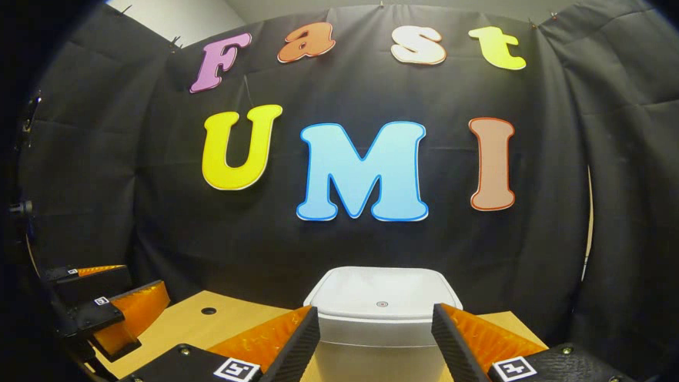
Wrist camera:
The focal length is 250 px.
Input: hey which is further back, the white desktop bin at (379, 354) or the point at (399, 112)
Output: the point at (399, 112)
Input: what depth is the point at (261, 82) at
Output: 72.5 centimetres
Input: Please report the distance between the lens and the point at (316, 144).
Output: 64.5 centimetres
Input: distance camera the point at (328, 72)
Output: 68.0 centimetres
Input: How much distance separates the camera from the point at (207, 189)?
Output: 71.3 centimetres
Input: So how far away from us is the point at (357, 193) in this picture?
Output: 60.6 centimetres
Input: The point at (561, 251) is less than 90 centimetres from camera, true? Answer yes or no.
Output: yes
